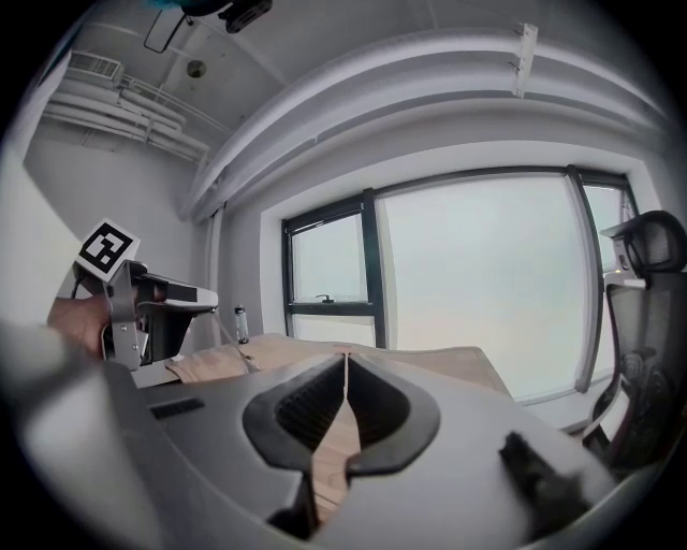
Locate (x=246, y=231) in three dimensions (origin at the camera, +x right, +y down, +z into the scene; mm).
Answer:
(-1011, -433, 1467)

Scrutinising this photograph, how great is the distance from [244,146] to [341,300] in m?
1.35

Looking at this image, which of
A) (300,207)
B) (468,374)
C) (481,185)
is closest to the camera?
(468,374)

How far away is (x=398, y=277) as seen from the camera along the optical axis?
1138 millimetres

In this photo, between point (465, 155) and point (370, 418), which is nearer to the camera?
point (370, 418)

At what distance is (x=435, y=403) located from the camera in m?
0.05

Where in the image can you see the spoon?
(240, 350)

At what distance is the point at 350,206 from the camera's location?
49.52 inches

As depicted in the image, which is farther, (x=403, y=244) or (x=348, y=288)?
(x=348, y=288)

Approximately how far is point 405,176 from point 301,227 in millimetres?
1003

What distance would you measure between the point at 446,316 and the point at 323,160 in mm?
1404

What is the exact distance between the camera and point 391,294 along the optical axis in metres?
1.15

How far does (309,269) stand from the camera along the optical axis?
4.910ft

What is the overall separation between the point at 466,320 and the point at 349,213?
1166mm

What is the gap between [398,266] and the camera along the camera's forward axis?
3.745 ft

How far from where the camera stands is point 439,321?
3.252 ft

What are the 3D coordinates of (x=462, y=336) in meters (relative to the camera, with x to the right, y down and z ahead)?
(0.777, 0.419, 0.914)

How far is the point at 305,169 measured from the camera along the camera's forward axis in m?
1.13
